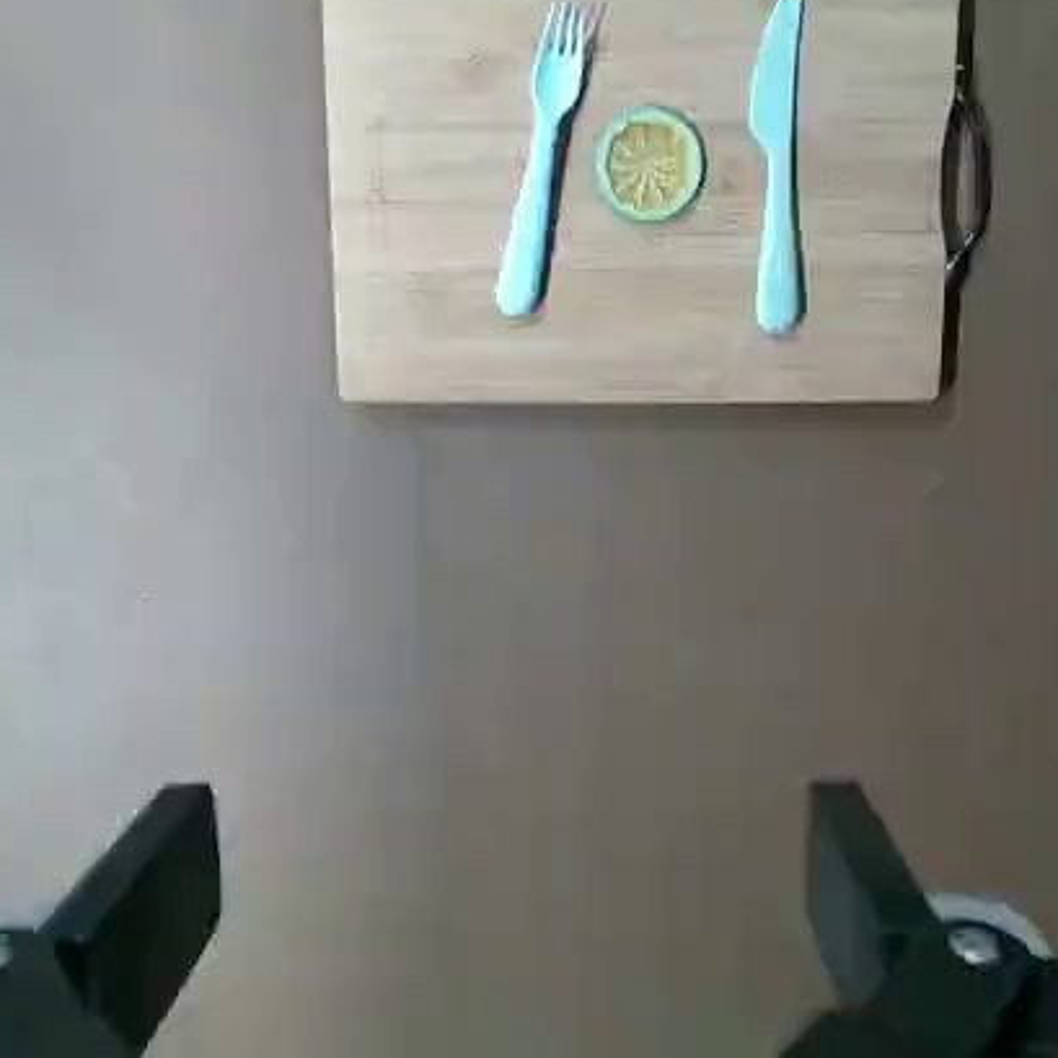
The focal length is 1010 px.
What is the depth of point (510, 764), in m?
0.607
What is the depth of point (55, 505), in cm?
59.4
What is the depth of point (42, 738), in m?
0.620
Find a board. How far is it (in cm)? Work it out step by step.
Pixel: (650, 347)
Edge pixels: (329, 170), (989, 170)
Size in pixels = 989 - 329 = 660 px
True size: about 35.6 cm
Distance from the camera = focal length * true size / size in pixels = 1010 * 35.6 / 660 = 54.5 cm
